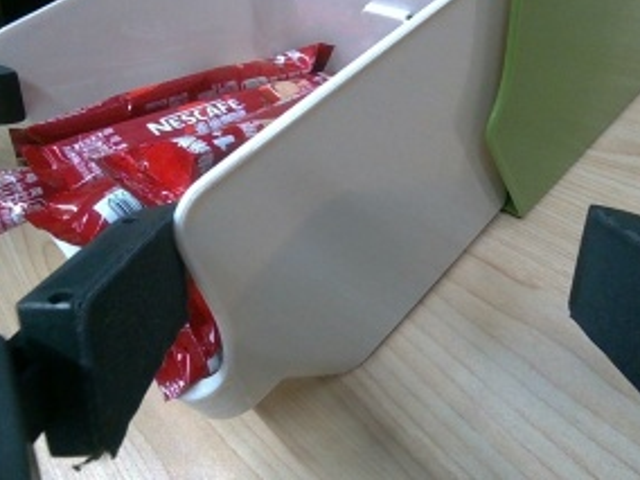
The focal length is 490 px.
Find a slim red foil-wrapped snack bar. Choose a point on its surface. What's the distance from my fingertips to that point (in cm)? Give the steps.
Where the fingertips would meet: at (369, 237), depth ≈ 11.2 cm
Slim red foil-wrapped snack bar: at (230, 80), depth ≈ 21.0 cm
Forward = object depth - fingertip depth = 21.0 - 11.2 = 9.8 cm
Right of the fingertips ≈ -5.1 cm
Down from the fingertips ≈ -6.2 cm
Distance = √(forward² + right² + down²) = √(9.8² + (-5.1)² + (-6.2)²) = 12.7 cm
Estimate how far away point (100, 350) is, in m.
0.066
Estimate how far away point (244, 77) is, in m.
0.212
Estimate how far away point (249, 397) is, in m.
0.126
